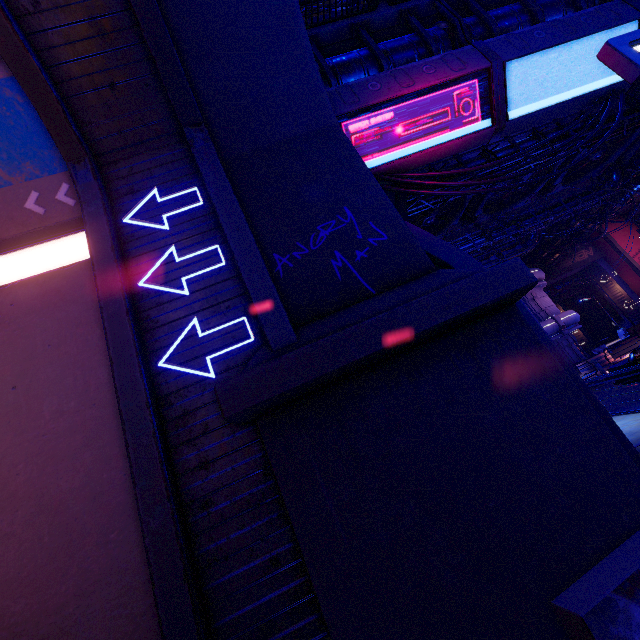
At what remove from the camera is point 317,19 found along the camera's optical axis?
8.55 metres

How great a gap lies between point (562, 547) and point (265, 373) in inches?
147

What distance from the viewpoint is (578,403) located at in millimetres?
3965

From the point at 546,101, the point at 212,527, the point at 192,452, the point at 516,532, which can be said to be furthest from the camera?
the point at 546,101

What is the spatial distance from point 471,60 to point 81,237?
10.2 meters

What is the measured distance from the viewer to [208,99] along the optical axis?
620cm

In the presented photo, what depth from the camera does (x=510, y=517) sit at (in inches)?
139

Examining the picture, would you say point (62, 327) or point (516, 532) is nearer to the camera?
point (516, 532)

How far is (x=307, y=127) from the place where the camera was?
650 centimetres

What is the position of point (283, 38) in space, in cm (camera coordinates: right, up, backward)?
(-72, 553, -628)

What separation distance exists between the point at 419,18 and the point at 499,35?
2353 mm

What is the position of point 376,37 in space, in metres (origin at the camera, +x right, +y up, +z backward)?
(1.66, 8.30, -9.40)

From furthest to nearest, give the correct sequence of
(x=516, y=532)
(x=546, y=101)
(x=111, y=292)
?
(x=546, y=101), (x=111, y=292), (x=516, y=532)

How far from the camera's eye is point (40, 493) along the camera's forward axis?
14.7 feet

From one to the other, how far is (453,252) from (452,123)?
3.62 meters

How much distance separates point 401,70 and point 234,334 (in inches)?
319

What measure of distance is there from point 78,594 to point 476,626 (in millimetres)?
4704

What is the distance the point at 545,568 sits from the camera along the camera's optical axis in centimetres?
334

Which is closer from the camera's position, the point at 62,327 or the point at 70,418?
the point at 70,418

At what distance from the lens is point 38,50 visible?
522cm

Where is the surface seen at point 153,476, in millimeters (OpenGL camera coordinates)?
(-2021, -1900, -3885)

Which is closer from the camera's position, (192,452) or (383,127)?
(192,452)

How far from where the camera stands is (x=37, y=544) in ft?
13.9
